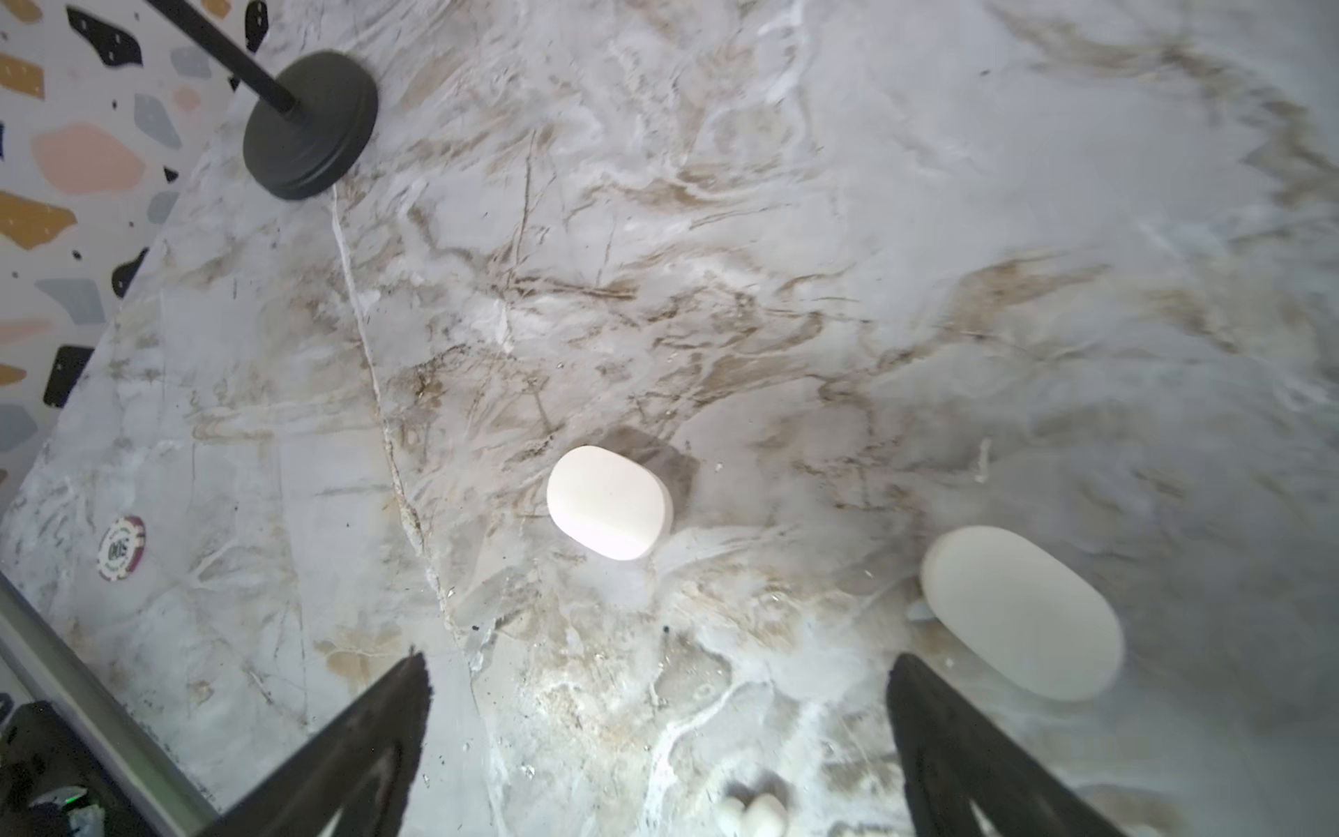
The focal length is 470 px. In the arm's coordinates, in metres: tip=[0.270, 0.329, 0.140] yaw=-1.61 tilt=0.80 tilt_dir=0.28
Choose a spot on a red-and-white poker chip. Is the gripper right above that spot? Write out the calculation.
Red-and-white poker chip: at (123, 542)
Spot straight below the gripper: (740, 613)
Error right in the picture ≈ -0.420 m
Error up in the picture ≈ 0.033 m
Picture right, in the arm's axes = (cos(yaw), sin(yaw)) = (cos(-1.61), sin(-1.61)) = (-0.039, -0.999)
Picture up, in the arm's axes = (-sin(yaw), cos(yaw)) = (0.999, -0.039)
Move = error right · picture right + error up · picture up = -0.420 · (-0.039, -0.999) + 0.033 · (0.999, -0.039) = (0.049, 0.418) m
Target = tip + move = (0.270, 0.329) + (0.049, 0.418) = (0.319, 0.747) m
Distance to move = √(0.049² + 0.418²) = 0.421 m
Lined up (within 0.02 m)? 0.421 ≥ 0.02, so no
